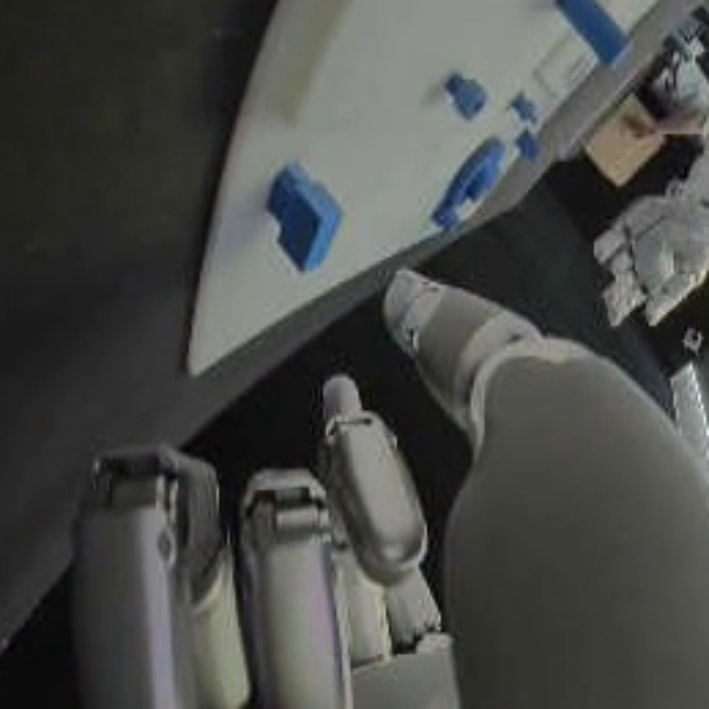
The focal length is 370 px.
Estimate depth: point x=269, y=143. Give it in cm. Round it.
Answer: 11 cm
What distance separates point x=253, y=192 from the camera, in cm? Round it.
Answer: 13 cm
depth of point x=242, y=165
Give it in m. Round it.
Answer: 0.11 m
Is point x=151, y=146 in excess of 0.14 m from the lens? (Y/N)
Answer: N
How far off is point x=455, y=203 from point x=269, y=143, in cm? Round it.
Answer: 22 cm
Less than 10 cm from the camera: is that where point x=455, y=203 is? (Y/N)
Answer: N
